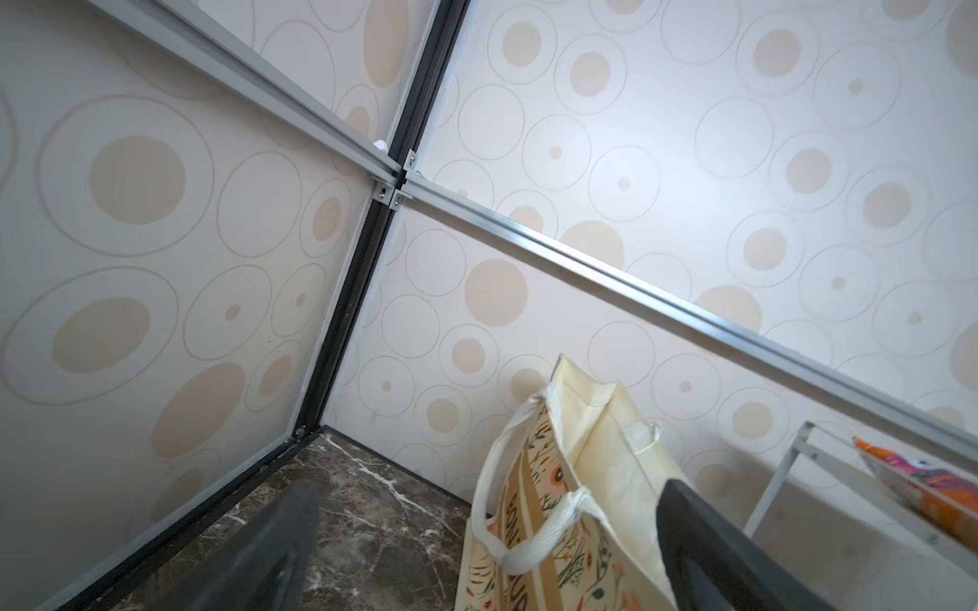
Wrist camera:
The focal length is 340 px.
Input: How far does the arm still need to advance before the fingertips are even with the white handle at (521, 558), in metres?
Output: 0.079 m.
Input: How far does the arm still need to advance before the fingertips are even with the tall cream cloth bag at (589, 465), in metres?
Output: 0.218 m.
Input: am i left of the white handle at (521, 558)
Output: Yes.
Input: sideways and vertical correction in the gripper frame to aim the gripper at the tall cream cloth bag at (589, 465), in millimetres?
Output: Move the gripper 126 mm right and 249 mm down.
